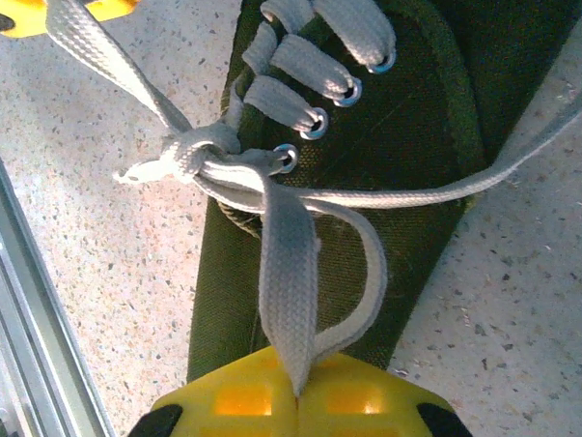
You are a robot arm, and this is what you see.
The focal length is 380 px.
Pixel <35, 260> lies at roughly 27.1 cm from the camera.
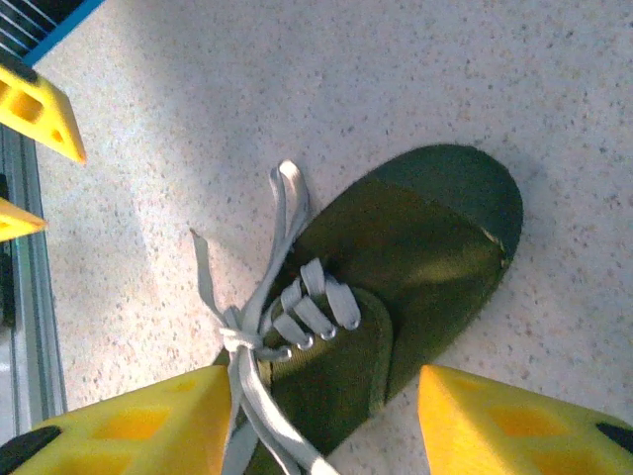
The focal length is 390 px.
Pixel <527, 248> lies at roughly 20.3 cm from the camera.
